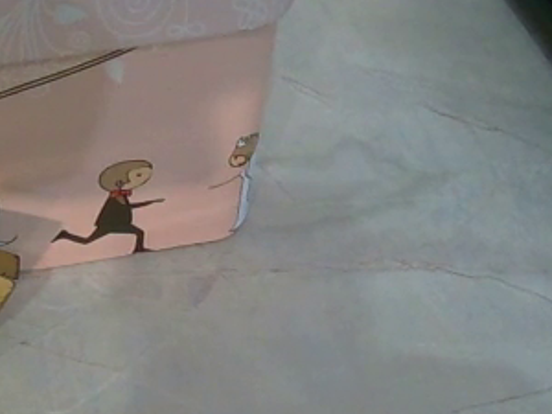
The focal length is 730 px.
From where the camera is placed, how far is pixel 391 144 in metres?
0.232

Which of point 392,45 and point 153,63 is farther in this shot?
point 392,45

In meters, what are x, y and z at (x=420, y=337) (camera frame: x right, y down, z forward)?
(0.035, 0.032, 0.187)

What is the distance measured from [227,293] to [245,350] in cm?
1.7

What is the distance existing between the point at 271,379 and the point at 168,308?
0.103 ft

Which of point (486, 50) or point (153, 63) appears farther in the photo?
point (486, 50)

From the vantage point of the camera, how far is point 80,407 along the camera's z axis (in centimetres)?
16.1

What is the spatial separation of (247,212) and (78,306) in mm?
55

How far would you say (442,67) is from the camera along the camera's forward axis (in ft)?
0.855

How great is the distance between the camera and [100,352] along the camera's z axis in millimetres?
171

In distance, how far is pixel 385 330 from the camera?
0.187 metres

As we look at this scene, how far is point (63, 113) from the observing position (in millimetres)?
143

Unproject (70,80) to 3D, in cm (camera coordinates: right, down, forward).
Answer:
(-4.0, -2.5, 13.7)

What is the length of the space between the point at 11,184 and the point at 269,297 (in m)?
0.072

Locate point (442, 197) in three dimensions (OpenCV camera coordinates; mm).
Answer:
(47, -3, 220)

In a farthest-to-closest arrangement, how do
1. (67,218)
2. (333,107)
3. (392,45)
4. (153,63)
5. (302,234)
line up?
(392,45), (333,107), (302,234), (67,218), (153,63)

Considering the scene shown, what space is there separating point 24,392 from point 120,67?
79mm

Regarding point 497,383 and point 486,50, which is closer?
point 497,383

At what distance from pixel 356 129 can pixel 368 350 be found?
78mm

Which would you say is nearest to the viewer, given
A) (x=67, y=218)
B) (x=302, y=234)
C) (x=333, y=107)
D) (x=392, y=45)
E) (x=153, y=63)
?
(x=153, y=63)

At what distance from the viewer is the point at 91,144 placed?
0.502ft

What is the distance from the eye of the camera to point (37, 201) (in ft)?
0.529

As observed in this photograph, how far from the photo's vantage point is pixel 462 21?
0.917ft
